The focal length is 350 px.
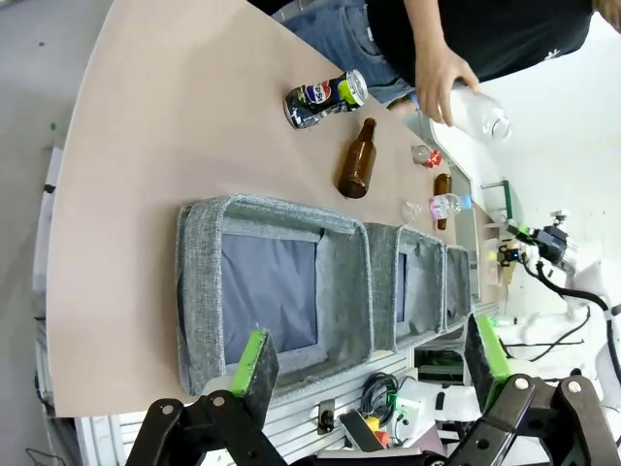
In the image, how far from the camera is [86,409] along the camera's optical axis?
0.885 feet

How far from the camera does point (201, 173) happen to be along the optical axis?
1.363ft

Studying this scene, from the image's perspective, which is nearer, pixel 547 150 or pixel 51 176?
pixel 51 176

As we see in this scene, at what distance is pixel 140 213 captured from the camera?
348mm

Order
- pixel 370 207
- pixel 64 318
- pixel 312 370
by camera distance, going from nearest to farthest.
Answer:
pixel 64 318, pixel 312 370, pixel 370 207

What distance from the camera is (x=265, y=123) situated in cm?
51.0

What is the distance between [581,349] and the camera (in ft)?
5.70

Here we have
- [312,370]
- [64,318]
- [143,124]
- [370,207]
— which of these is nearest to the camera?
[64,318]

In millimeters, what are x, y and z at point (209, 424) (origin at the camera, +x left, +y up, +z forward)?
(30, -55, 91)

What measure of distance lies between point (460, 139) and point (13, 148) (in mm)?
1793

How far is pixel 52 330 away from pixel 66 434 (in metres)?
0.84

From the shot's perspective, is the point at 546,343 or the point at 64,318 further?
the point at 546,343

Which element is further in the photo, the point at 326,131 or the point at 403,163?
the point at 403,163

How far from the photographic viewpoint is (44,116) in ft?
2.90

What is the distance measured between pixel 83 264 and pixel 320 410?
25.35 inches

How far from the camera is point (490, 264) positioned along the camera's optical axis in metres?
1.95

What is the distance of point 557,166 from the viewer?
9.449 ft

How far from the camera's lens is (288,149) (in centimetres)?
54.5

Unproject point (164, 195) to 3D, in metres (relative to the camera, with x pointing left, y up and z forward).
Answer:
(0.166, 0.048, 0.373)

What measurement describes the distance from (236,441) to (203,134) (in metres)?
0.41

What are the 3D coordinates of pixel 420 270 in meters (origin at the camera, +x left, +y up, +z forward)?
(-0.261, -0.076, 0.809)

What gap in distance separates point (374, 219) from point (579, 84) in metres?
2.67

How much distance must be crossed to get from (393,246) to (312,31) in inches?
22.98
